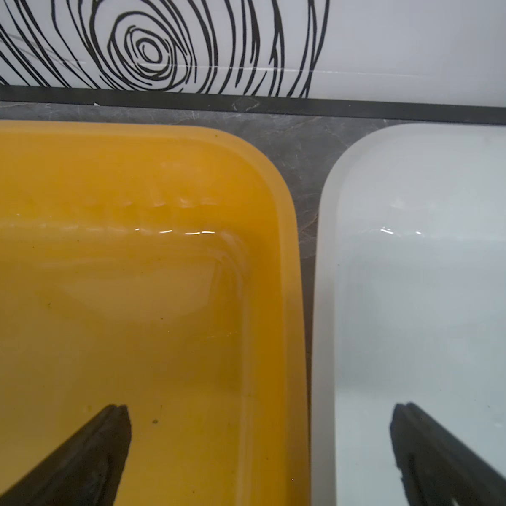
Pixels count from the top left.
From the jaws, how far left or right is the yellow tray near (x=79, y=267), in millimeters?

Left 116 millimeters.

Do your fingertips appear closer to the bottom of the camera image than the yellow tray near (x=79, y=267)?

Yes.

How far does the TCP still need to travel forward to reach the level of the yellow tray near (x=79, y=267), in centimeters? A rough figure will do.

10 centimeters.

